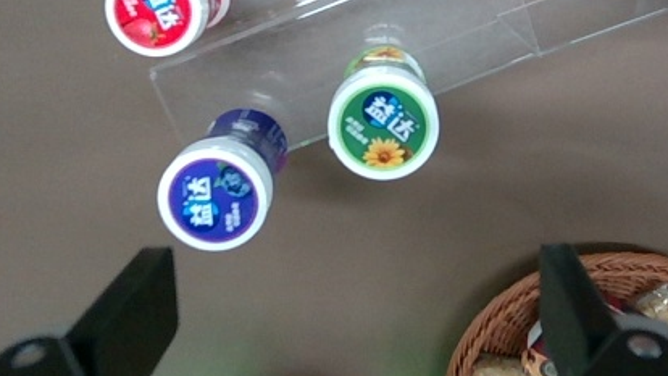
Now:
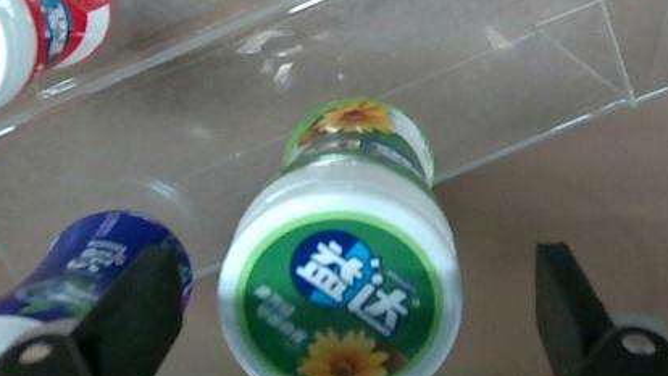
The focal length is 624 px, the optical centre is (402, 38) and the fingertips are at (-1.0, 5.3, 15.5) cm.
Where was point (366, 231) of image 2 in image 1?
[396, 92]
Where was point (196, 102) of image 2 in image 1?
[292, 48]
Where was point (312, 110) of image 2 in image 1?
[359, 53]
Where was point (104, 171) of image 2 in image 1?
[238, 86]
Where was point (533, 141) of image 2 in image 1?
[481, 75]
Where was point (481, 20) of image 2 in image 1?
[455, 5]
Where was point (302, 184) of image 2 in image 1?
[366, 73]
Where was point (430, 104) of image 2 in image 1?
[424, 51]
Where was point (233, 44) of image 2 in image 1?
[316, 15]
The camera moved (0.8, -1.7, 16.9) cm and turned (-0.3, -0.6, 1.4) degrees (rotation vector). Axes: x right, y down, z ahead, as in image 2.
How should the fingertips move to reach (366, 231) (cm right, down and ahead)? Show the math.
In image 1: (396, 92)
Lens distortion: small
With the camera's turn undone = (396, 92) rotated by (0.3, 0.6, -1.4) degrees = (404, 89)
Parallax in y = 89 - 231 = -142 px
Pixels from centre = 89 - 38 = 51 px
Depth = (focal length × move down - pixels from centre × move ahead) / parallax = (624 × (-1.7) - 51 × 16.9) / (-142) = (-1060.8 - 861.9) / (-142) = -1922.7 / (-142) = 13.5 cm
Right of the camera = (x - centre x) × depth / focal length = (366 - 402) × 13.5 / 624 = -0.8 cm
Down from the camera = (y - centre y) × depth / focal length = (231 - 38) × 13.5 / 624 = 4.2 cm
From the fingertips = (right, down, depth) - fingertips = (-0.8, 4.2, 13.5) - (-1.0, 5.3, 15.5) = (0.2, -1.1, -2.0) cm
Between the fingers? maybe
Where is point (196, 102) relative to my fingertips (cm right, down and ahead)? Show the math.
In image 1: (292, 48)
Lens distortion: small
With the camera's turn undone = (292, 48) rotated by (0.3, 0.6, -1.4) degrees = (299, 47)
Parallax in x = 299 - 196 = 103 px
Pixels from centre = 299 - 402 = -103 px
Depth = (focal length × move right - pixels from centre × move ahead) / parallax = (624 × 0.8 - (-103) × 16.9) / 103 = (499.2 - (-1740.7)) / 103 = 2239.9 / 103 = 21.7 cm
Right of the camera = (x - centre x) × depth / focal length = (196 - 402) × 21.7 / 624 = -7.2 cm
Down from the camera = (y - centre y) × depth / focal length = (102 - 38) × 21.7 / 624 = 2.2 cm
From the fingertips = (right, down, depth) - fingertips = (-7.2, 2.2, 21.7) - (-1.0, 5.3, 15.5) = (-6.2, -3.1, 6.2) cm
Between the fingers? no
